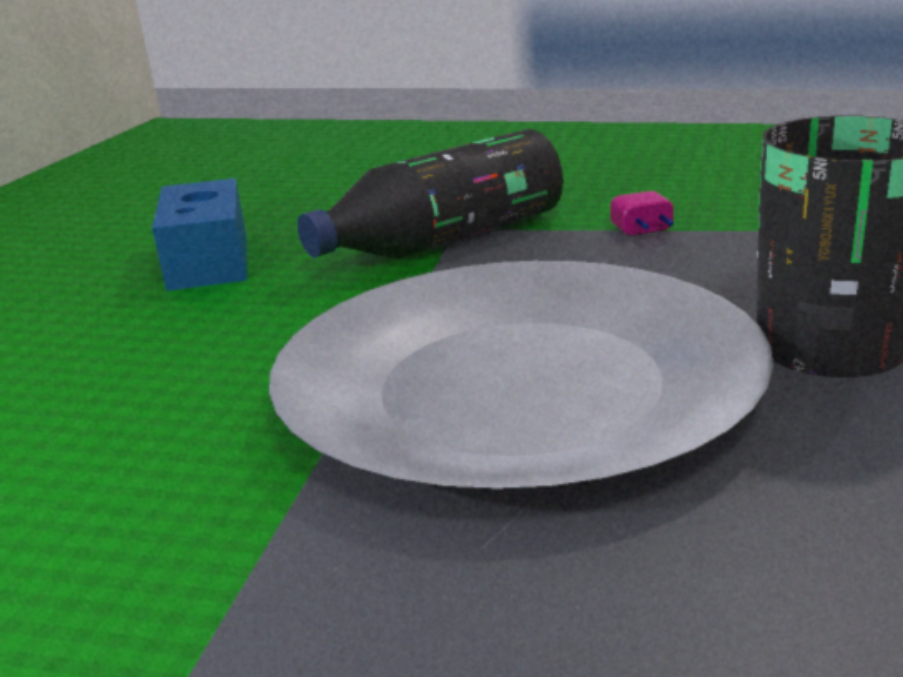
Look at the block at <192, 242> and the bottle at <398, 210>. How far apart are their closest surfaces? 4.1cm
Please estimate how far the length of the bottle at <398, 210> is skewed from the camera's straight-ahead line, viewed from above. 56°
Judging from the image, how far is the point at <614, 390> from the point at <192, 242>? 33.2cm
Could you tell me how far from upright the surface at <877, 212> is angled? 1°
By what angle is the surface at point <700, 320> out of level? 21°
